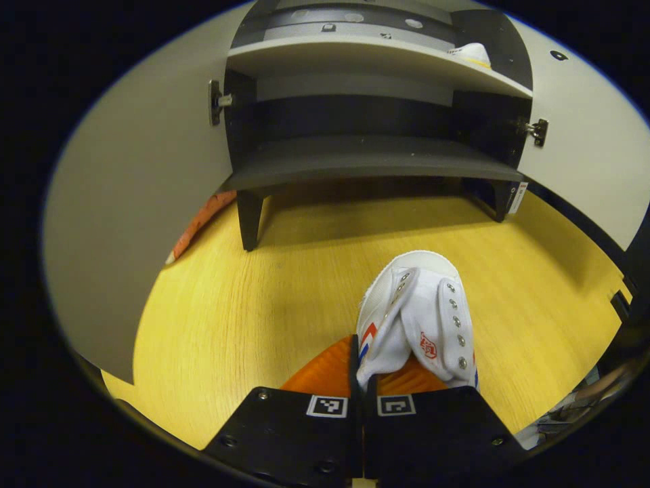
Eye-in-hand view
- 3D dist the dark bottom shelf at 368,159 to the white shoe at 419,318 (cm): 21.4
- the surface at 351,358 depth (from camera) (cm): 10.7
- farther object (the wooden desk at 266,291 | the surface at 442,206): surface at 442,206
- the white label at 518,198 distance to camera (cm): 32.4
- the white shoe at 419,318 camera depth (cm): 11.4
- range the white label at 518,198 to the surface at 351,358 (cm): 49.9
- the dark bottom shelf at 368,159 camera depth (cm): 24.5
- the surface at 514,114 distance from viewpoint (cm): 20.3
